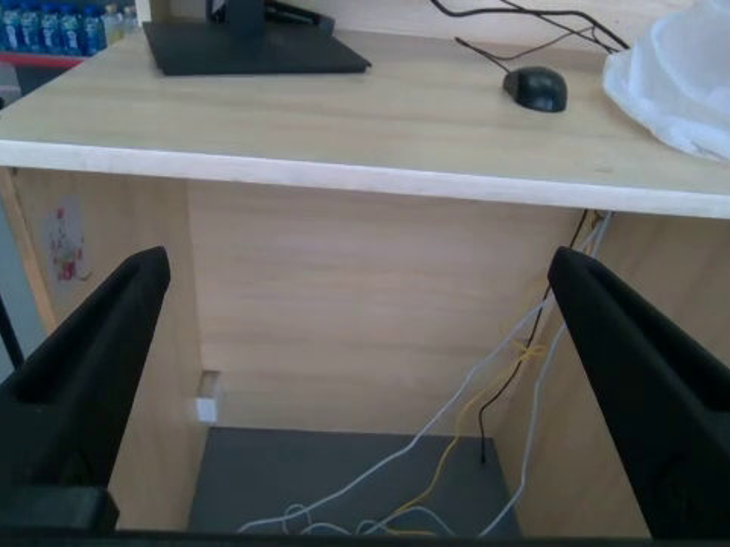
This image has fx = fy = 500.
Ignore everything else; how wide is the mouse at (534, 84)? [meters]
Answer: 0.061 meters wide.
